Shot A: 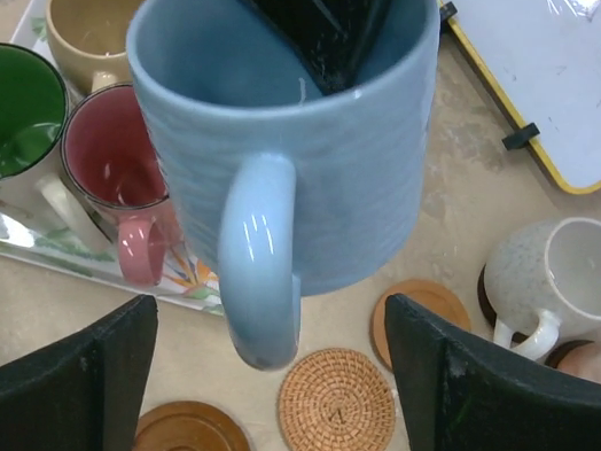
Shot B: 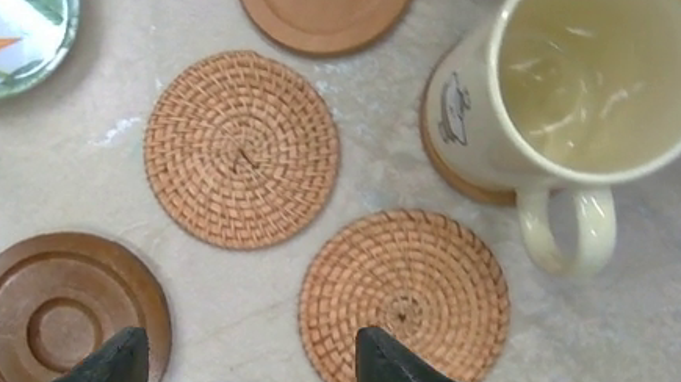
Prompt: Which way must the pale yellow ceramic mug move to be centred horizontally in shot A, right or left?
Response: Right

